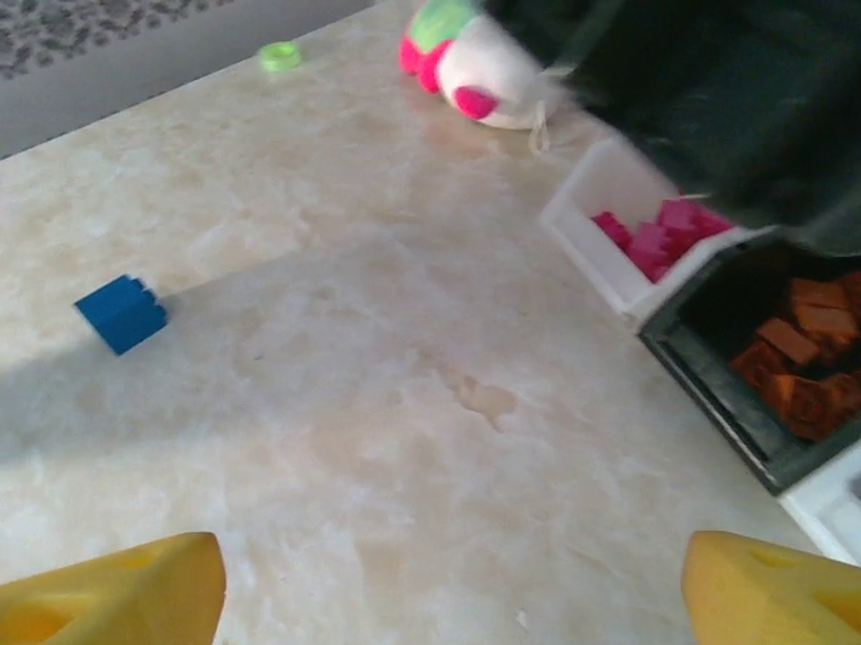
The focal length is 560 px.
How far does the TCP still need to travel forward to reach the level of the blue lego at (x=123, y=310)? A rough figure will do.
0.27 m
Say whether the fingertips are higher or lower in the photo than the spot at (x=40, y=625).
Higher
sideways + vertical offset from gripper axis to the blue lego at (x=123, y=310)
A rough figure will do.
Left by 0.21 m, down by 0.06 m
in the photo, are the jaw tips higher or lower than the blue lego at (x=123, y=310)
Lower
